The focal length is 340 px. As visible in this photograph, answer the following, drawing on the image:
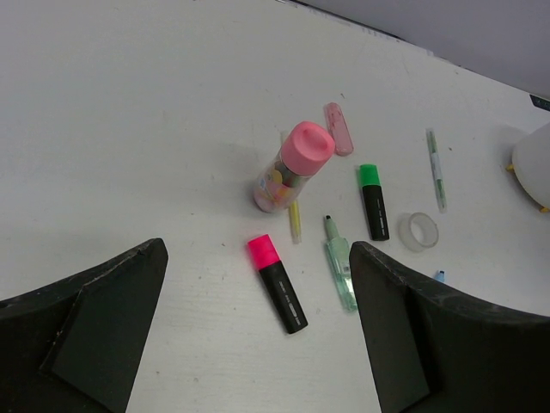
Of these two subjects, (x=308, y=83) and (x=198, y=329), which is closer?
(x=198, y=329)

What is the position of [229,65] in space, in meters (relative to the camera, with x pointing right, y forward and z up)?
(-0.053, 0.465, 0.199)

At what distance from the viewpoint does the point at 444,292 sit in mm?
88

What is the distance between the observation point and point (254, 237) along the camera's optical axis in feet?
1.241

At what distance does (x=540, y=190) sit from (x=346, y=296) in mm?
405

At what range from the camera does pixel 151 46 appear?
434mm

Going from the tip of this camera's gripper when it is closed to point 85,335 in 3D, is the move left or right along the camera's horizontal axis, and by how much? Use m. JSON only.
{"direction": "left", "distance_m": 0.042}

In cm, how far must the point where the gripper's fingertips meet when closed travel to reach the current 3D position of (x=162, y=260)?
4.3

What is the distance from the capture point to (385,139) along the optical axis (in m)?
0.511

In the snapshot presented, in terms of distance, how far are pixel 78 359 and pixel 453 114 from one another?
66.9 centimetres

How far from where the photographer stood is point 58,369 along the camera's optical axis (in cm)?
7.7

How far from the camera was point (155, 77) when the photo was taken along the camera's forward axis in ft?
1.368

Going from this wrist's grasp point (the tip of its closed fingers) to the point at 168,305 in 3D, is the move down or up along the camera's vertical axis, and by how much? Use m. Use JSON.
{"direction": "down", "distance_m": 0.074}

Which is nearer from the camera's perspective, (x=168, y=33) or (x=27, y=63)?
(x=27, y=63)

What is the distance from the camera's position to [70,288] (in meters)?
0.090

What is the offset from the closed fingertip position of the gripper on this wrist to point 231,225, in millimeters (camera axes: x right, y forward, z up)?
(-35, 225, -1)

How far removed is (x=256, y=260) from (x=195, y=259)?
63mm

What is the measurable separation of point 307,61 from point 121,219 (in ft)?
1.205

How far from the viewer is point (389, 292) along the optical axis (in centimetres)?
10.1

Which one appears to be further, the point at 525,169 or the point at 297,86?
the point at 525,169

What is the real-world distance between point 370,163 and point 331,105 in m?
0.102

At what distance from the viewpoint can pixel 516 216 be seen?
0.545 meters

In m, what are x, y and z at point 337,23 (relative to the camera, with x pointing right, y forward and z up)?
(0.121, 0.587, 0.326)

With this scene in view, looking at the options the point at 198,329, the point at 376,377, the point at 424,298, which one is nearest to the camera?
the point at 424,298

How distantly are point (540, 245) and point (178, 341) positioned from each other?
571mm

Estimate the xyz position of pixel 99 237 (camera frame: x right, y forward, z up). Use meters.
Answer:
(-0.163, 0.324, -0.027)

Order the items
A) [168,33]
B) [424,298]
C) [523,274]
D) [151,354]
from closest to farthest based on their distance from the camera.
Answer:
[424,298] < [151,354] < [168,33] < [523,274]
